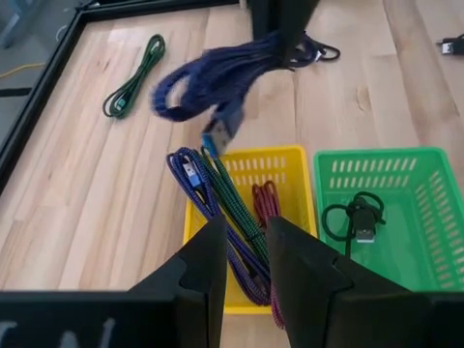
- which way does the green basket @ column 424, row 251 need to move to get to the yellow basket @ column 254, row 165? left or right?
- left
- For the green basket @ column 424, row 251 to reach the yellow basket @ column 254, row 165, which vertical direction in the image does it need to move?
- up
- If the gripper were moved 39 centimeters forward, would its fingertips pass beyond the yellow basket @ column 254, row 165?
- yes
